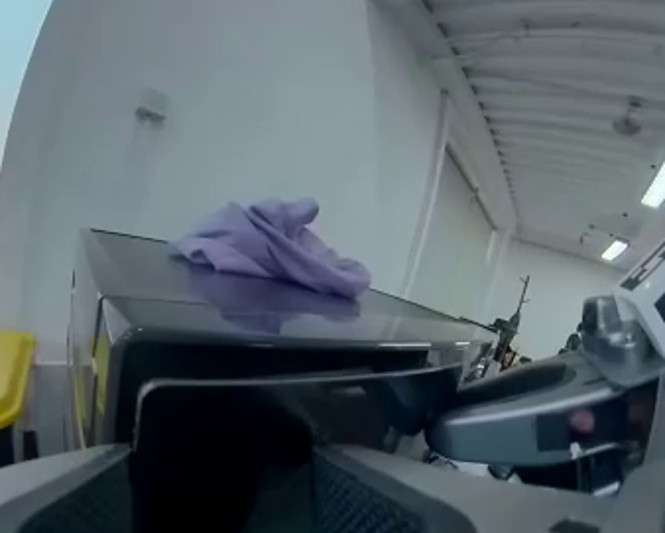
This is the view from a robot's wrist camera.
Query: From where this photo was taken, how far away is pixel (315,44), in metres?
Result: 1.173 m
Query: For pixel (386,508) and pixel (178,333), which is farther from the camera?
Result: pixel (178,333)
Query: So is pixel (303,258) further from the camera than 0.7 m, would you say? True or false?
Result: false
Query: Tell me the distance from the viewpoint to pixel (355,396). I need it in metres.
Result: 0.108 m
Query: Estimate the true distance between pixel (355,396) and pixel (315,44). I need it in metres.
Result: 1.462 m
Query: Tell me if pixel (109,229) is farther away than pixel (465,303). True or false?
Result: false
Query: How much is the distance from pixel (465,303) to pixel (178,333), in metres?
Result: 5.045 m
